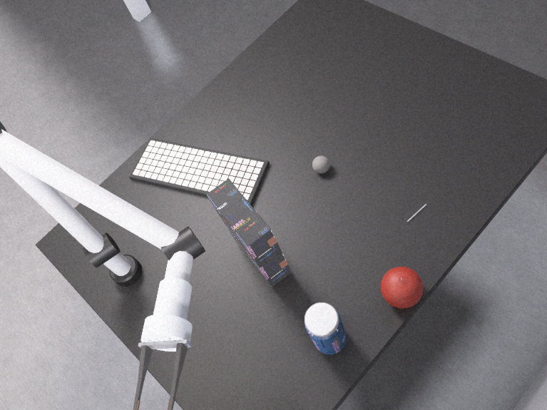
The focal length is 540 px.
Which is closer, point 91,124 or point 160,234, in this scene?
point 160,234

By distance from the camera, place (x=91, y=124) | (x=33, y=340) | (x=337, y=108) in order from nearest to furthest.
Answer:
(x=337, y=108) → (x=33, y=340) → (x=91, y=124)

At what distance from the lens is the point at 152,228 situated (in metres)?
0.916

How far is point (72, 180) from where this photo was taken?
2.966 feet

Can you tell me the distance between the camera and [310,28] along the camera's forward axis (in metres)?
1.567

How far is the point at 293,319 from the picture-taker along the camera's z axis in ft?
3.774

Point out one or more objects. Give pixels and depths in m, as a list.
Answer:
- box (249, 232): 1.028 m
- keyboard (197, 169): 1.382 m
- ball (321, 164): 1.281 m
- jar (325, 328): 0.986 m

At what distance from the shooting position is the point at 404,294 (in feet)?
3.456

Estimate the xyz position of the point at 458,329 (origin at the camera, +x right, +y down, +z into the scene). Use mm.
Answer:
(627, 421, 1818)

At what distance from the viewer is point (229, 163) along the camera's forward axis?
1.369 metres

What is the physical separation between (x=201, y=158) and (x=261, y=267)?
1.379 ft

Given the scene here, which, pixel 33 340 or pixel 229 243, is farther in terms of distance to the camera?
pixel 33 340

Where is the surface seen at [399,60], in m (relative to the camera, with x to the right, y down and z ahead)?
(0.337, -0.384, 1.435)

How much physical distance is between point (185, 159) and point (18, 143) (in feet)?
1.786

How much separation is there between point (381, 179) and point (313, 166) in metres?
0.165

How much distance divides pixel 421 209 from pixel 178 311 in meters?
0.623

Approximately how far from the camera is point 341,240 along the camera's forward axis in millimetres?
1216

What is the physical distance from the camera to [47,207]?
1031mm
